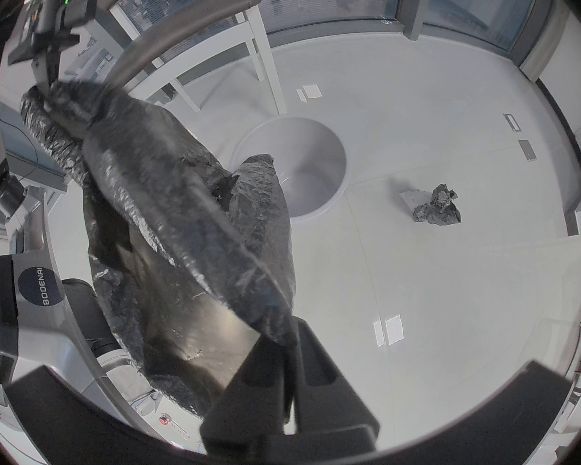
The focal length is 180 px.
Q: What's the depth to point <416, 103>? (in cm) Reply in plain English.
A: The range from the camera to point <416, 103> is 52.0 centimeters.
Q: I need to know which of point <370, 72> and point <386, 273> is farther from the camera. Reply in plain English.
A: In terms of distance to the camera, between point <370, 72> and point <386, 273> the larger belongs to point <370, 72>.
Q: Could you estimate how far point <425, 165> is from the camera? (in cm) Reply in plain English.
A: The depth of point <425, 165> is 48.8 centimeters.
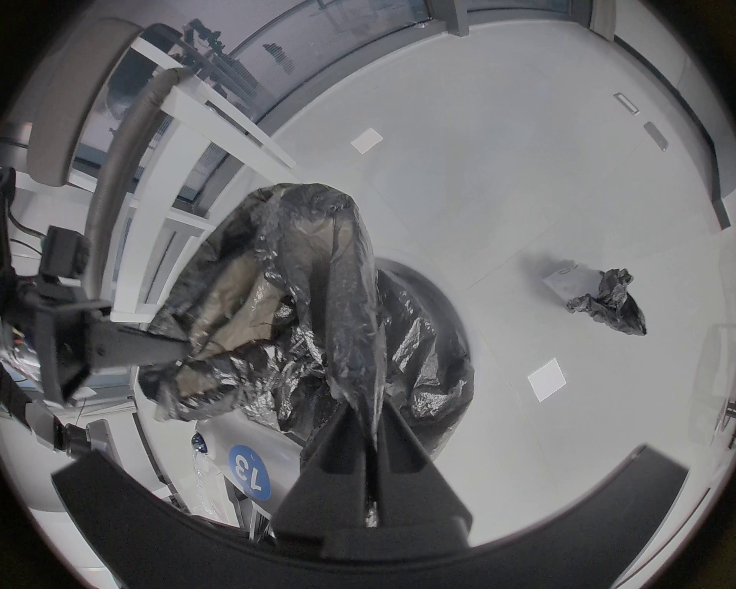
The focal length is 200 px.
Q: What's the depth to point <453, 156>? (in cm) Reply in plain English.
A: The range from the camera to point <453, 156> is 39.6 centimeters.
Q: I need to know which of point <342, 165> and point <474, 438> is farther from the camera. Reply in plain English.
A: In terms of distance to the camera, between point <342, 165> and point <474, 438> the larger belongs to point <342, 165>.
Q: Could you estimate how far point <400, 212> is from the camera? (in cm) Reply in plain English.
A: The depth of point <400, 212> is 43.2 centimeters.
